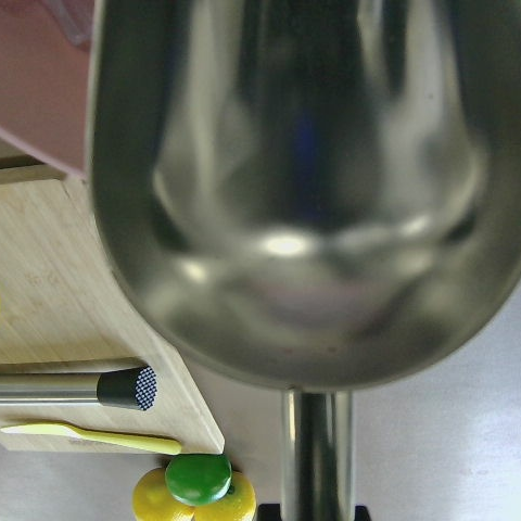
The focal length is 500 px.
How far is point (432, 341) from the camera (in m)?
0.110
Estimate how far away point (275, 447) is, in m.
0.497
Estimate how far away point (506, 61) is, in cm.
10.4
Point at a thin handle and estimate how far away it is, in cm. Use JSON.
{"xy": [317, 420], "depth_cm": 10.6}
